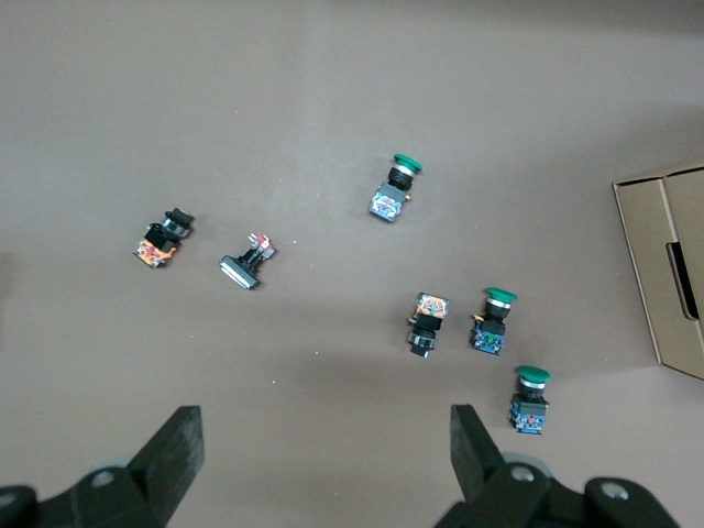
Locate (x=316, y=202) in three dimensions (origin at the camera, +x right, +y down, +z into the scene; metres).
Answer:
(-0.049, -0.079, 0.540)

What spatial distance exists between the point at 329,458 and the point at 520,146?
47.1 cm

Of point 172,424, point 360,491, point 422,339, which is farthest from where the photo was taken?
point 360,491

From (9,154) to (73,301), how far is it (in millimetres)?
204

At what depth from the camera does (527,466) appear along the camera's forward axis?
107 millimetres

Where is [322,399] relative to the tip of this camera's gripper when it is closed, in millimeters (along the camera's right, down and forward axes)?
(-31, 115, 389)

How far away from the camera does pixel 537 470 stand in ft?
0.348

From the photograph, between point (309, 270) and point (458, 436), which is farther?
point (309, 270)

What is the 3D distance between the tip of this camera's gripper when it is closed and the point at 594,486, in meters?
0.094

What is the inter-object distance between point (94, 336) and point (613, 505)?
0.609 meters

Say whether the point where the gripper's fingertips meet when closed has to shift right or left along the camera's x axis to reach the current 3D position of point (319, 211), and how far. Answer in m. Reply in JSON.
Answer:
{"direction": "left", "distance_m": 0.034}

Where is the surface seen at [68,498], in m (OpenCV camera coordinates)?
(-0.068, 0.056, 0.101)

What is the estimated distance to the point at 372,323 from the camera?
54.7 centimetres

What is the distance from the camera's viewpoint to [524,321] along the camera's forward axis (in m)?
0.546

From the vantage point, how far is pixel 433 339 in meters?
0.527

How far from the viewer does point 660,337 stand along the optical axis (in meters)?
0.529

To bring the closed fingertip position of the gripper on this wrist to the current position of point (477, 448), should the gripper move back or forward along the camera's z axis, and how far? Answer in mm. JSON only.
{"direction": "back", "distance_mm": 45}

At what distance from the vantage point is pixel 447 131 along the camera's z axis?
535 millimetres

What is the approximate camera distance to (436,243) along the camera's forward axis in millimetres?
542

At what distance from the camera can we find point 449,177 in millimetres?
538

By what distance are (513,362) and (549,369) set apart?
0.048 meters

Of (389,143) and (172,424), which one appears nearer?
(172,424)

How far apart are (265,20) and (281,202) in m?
0.230

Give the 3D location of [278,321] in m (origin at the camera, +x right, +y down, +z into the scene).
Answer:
(-0.098, 0.072, 0.548)

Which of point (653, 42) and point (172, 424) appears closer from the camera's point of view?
point (172, 424)

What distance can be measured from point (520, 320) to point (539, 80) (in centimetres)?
30.4

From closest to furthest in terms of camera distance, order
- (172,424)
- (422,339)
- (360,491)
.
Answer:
(172,424), (422,339), (360,491)
